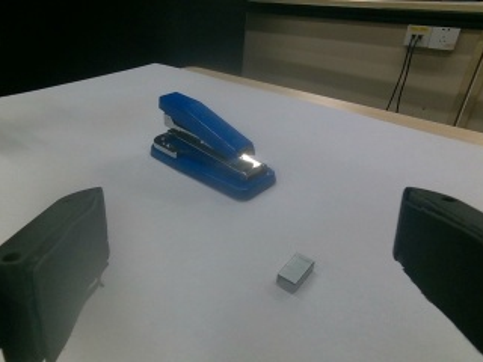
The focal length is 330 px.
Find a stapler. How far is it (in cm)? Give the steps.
Pixel: (201, 147)
Edges: (198, 178), (225, 123)
Apparent span = √((225 − 198)² + (178 − 123)²) = 61 px
Actual span ≈ 5.5 cm
Distance from the camera = focal length × actual span ÷ apparent span = 330 × 5.5 ÷ 61 = 29.8 cm
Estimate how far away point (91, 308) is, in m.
0.184
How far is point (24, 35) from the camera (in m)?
0.801
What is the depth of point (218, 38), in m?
1.304
